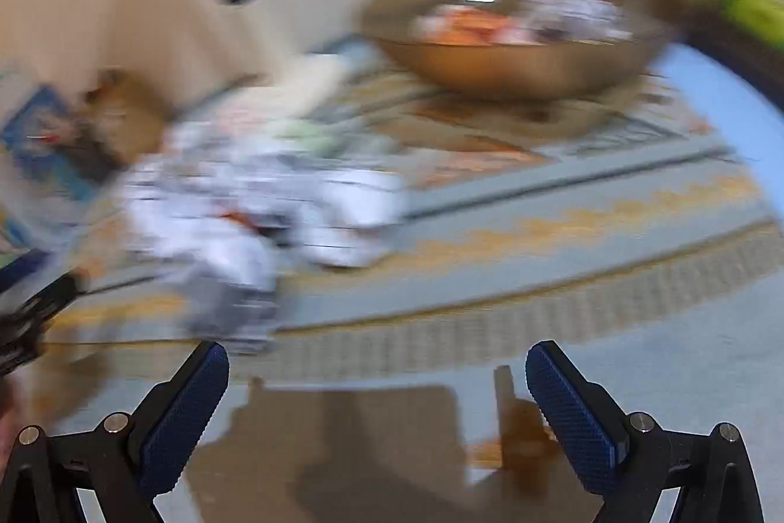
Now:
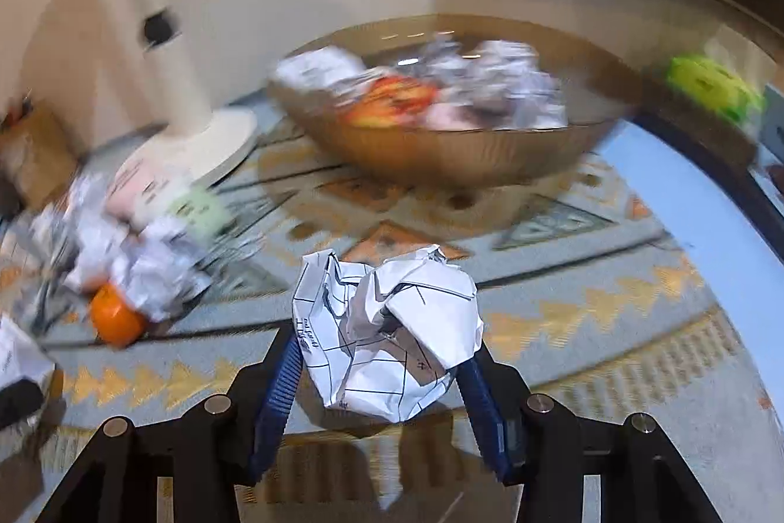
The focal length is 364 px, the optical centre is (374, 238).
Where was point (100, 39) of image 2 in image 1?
[179, 9]
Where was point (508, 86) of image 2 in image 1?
[568, 7]
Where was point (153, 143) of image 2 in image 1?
[251, 90]
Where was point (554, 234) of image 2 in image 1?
[625, 144]
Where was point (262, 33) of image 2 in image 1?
out of view
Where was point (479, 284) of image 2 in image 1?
[558, 184]
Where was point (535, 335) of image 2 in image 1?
[610, 226]
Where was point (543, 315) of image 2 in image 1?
[617, 210]
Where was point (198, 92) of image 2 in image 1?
[286, 42]
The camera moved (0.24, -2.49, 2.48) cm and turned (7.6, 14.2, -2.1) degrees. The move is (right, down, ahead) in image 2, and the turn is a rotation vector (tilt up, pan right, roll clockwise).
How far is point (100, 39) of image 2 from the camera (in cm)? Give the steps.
Same point in image 1: (179, 9)
Lens distortion: too large to triangulate
Depth by eye ≈ 28.0 cm
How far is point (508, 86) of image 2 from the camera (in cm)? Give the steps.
Same point in image 1: (568, 7)
Lens distortion: too large to triangulate
Depth by eye ≈ 18.0 cm
